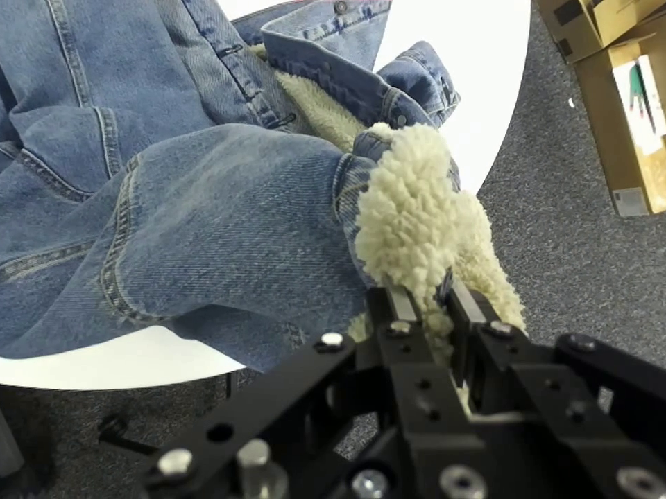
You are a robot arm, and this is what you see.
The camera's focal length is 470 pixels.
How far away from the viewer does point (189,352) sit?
roughly 0.61 m
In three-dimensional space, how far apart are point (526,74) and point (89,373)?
roughly 1.68 m
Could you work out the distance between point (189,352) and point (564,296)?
roughly 1.54 m
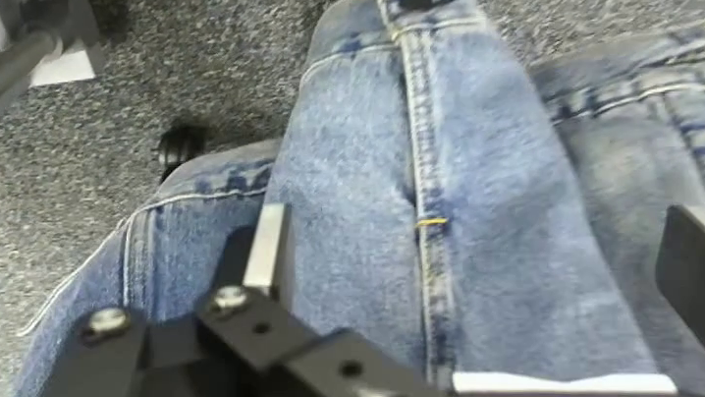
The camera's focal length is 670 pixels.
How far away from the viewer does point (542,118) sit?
roughly 0.32 m
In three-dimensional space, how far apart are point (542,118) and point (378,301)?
roughly 0.12 m
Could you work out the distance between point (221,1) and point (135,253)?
roughly 0.71 m
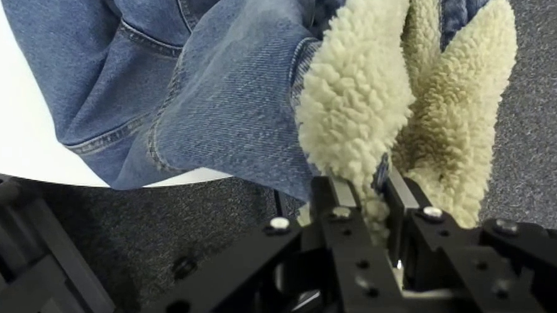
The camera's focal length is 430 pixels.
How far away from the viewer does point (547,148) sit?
roughly 1.54 m
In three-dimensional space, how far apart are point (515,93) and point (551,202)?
roughly 0.41 m
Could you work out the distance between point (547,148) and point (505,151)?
roughly 0.17 m
